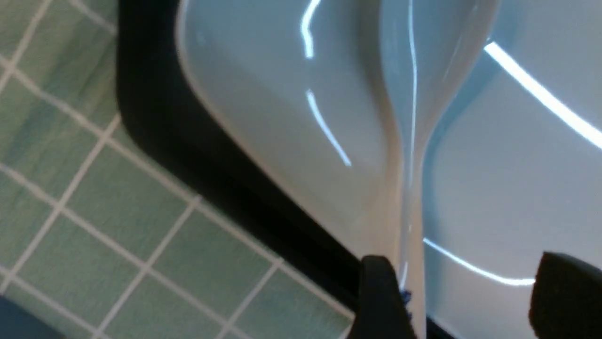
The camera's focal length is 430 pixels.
Prompt: does the spot at x=476, y=26 exceed 80 mm in distance from the camera
Response: yes

Prompt: does the spot at x=166, y=54 exceed 310 mm in distance from the camera
Response: no

Prompt: does the spot at x=56, y=206 exceed 370 mm in distance from the camera
Response: no

